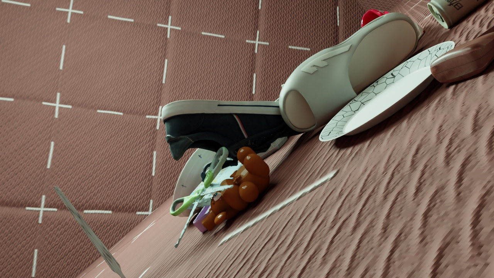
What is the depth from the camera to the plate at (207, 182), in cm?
79.0
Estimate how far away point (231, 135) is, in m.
0.57
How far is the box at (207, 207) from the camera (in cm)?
66.5
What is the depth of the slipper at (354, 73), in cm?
57.2
